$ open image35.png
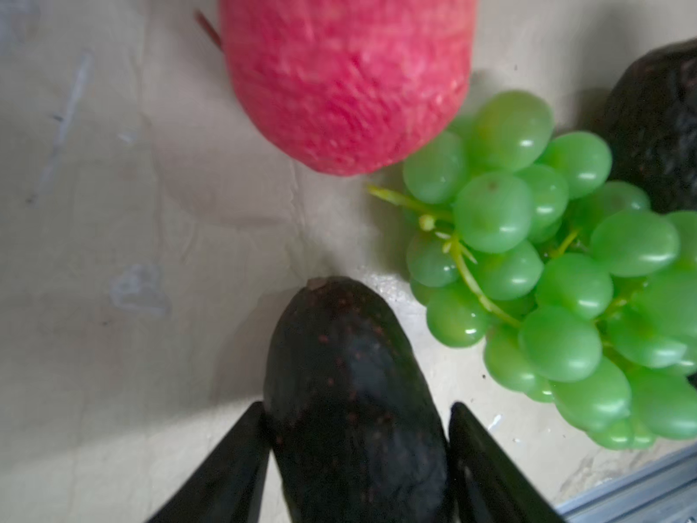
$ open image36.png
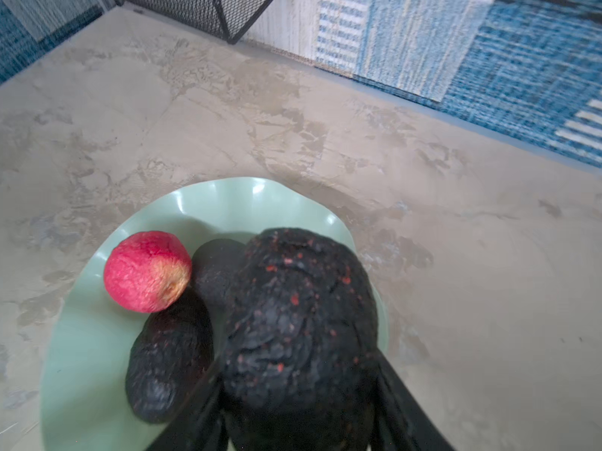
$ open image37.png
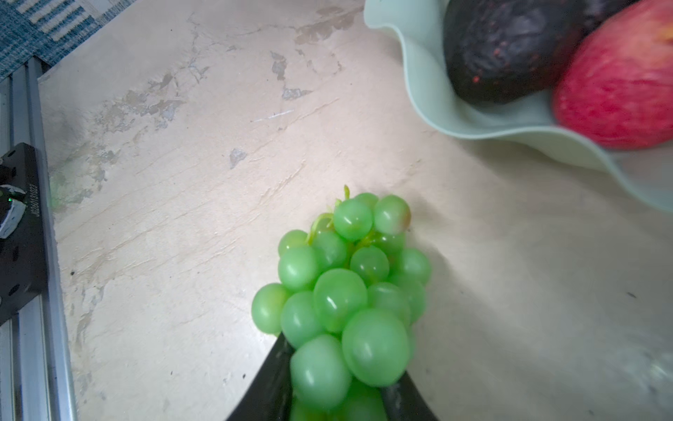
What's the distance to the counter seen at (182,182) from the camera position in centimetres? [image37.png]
20.2
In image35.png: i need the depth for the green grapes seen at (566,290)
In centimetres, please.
7.8
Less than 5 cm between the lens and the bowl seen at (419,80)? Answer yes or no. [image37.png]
No
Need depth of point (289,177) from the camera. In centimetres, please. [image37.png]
17.7
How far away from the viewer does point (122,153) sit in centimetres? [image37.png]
23.8
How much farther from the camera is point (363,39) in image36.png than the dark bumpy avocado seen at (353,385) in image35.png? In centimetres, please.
28.2
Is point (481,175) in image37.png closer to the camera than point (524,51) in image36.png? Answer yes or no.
Yes
